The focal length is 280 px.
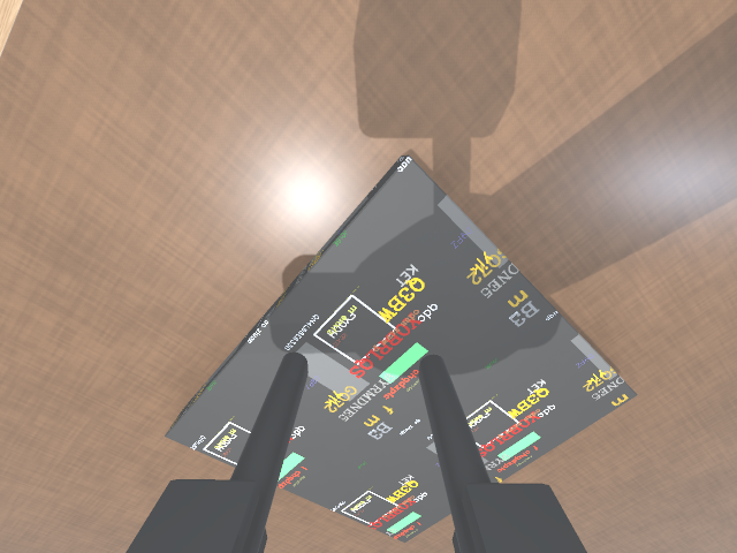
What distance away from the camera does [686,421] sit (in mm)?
238

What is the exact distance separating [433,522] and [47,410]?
1.016ft

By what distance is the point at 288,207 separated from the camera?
0.151m

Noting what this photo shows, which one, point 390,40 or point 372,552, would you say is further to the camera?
point 372,552

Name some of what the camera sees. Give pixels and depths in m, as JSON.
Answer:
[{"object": "box", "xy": [374, 348], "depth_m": 0.162}]

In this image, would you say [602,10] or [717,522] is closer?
[602,10]

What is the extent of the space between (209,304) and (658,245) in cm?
28.1

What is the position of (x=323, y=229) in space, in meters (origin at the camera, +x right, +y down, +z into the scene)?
(-0.026, -0.026, 0.156)

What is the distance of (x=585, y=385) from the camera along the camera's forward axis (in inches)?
7.20

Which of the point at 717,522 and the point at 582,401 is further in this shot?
the point at 717,522

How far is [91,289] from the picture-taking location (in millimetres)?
163

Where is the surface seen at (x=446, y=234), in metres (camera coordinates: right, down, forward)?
(0.039, -0.021, 0.137)

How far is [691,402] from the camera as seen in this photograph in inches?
9.04

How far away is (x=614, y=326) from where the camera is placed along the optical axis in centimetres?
19.4

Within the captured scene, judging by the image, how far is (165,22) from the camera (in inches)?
4.63

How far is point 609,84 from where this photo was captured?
13.6cm

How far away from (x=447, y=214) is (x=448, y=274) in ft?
0.104

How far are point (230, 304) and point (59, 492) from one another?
246 mm
